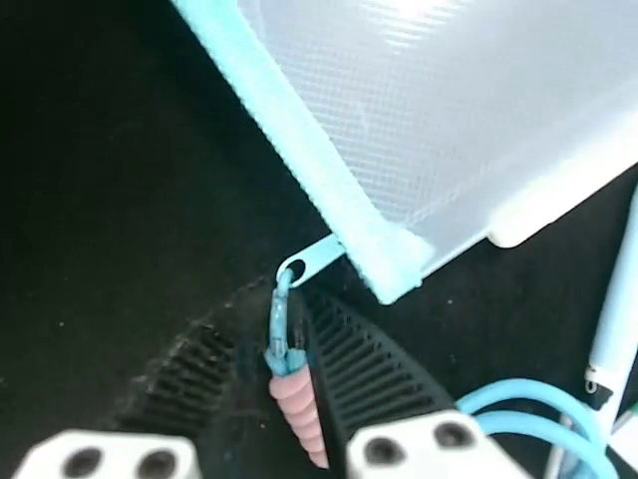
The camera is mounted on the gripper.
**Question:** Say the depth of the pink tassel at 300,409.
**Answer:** 12.7 centimeters

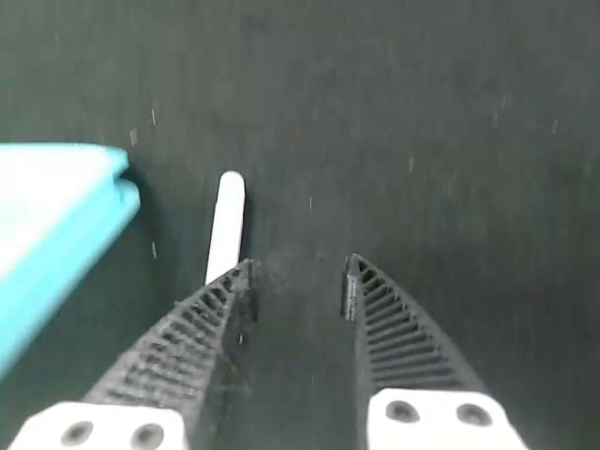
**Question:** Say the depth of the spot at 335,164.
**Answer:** 20.4 centimeters

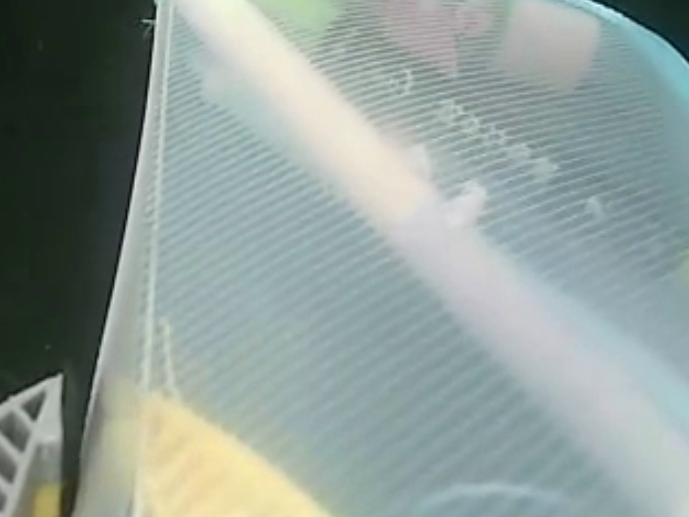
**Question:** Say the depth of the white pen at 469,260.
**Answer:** 22.6 centimeters

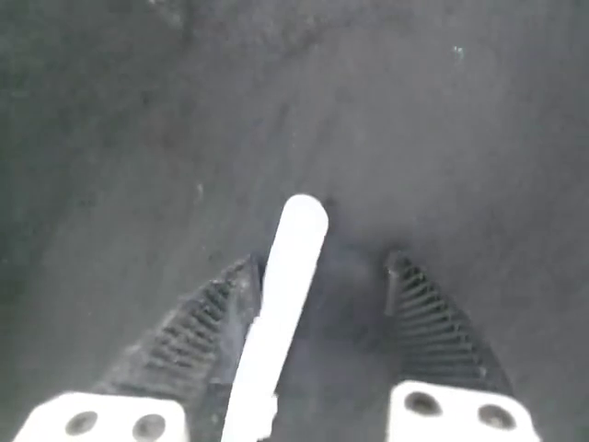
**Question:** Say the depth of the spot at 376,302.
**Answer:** 13.3 centimeters

